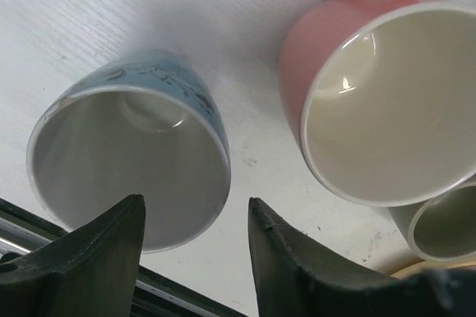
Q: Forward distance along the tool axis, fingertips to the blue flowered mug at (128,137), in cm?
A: About 7.2 cm along the axis.
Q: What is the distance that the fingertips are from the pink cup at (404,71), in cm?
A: Estimated at 13.8 cm.
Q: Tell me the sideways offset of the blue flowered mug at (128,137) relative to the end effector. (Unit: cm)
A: Looks like 4.5 cm to the left.
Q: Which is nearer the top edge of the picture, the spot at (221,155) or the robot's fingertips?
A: The spot at (221,155) is nearer the top of the picture than the robot's fingertips.
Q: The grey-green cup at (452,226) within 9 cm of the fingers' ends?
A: no
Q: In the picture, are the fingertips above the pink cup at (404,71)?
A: No.
